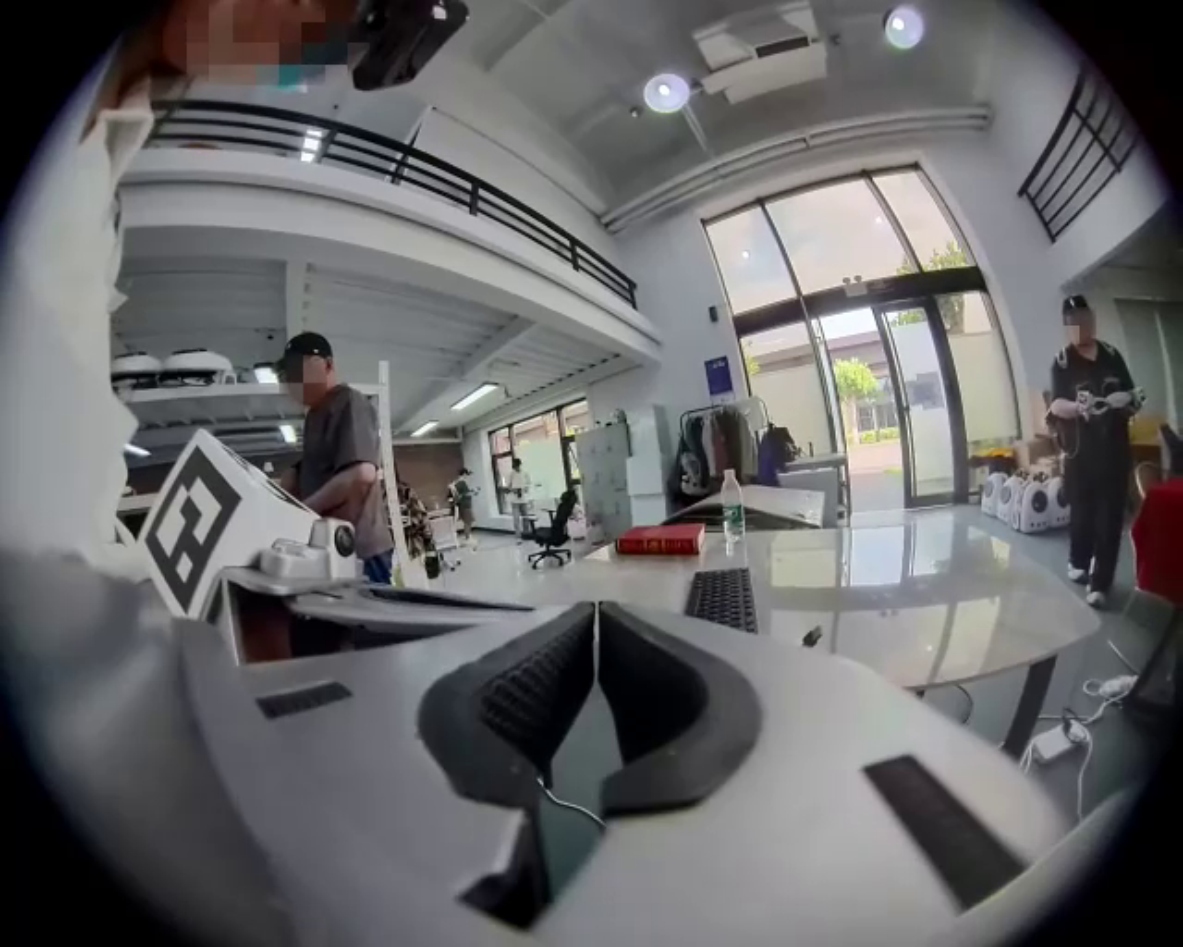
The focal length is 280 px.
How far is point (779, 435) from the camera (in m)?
2.70
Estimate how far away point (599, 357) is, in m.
4.17
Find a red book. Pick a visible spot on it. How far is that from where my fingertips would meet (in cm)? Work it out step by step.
Where the fingertips would meet: at (576, 594), depth ≈ 10.7 cm
Red book: at (662, 537), depth ≈ 86.2 cm
Ahead = object depth - fingertip depth = 86.2 - 10.7 = 75.5 cm
Right of the fingertips ≈ 22.7 cm
Down from the fingertips ≈ 18.3 cm
Total distance = sqrt(ahead^2 + right^2 + down^2) = sqrt(75.5^2 + 22.7^2 + 18.3^2) = 80.9 cm
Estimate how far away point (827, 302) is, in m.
2.57
